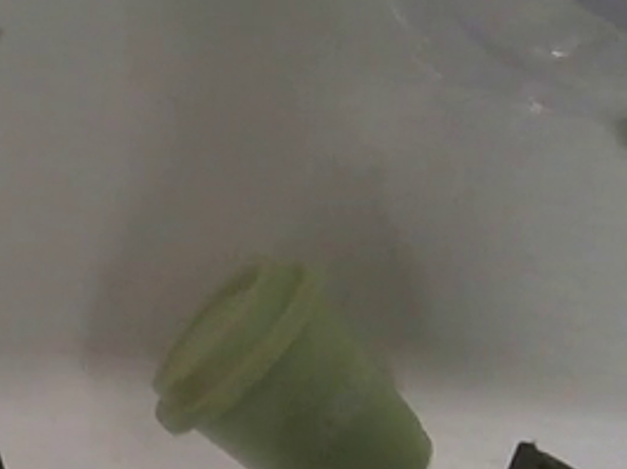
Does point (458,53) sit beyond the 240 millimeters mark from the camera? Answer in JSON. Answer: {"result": false}
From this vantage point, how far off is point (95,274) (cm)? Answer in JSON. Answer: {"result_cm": 16.5}
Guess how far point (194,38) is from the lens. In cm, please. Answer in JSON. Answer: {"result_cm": 16.6}
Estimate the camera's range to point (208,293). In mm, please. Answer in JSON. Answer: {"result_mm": 166}
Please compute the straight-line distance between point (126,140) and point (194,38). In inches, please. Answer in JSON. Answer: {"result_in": 0.8}
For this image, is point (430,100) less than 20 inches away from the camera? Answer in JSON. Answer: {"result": true}
